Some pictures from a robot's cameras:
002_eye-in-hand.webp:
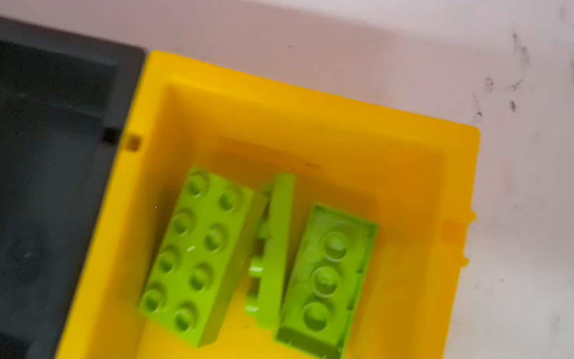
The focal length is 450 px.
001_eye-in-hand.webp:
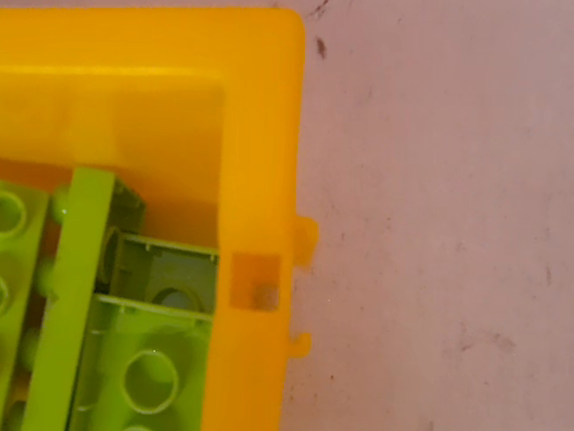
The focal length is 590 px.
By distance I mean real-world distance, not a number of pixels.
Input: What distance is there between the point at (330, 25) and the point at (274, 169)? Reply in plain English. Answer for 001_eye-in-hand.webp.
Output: Roughly 9 cm.
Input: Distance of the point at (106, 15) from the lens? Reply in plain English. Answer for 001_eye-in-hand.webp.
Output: Around 9 cm.
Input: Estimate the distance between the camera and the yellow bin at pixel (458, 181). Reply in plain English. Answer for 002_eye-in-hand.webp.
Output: 17 cm or so.
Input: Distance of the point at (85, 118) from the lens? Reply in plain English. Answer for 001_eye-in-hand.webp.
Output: 10 cm from the camera.
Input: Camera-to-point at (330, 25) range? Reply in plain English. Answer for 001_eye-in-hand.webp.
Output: About 16 cm from the camera.
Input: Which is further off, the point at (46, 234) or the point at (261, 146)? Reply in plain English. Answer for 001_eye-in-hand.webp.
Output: I'd go with the point at (46, 234).
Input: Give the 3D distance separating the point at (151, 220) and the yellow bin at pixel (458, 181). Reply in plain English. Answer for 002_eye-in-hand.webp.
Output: Close to 12 cm.
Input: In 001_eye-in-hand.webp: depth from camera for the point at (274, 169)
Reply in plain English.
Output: It's 9 cm away.
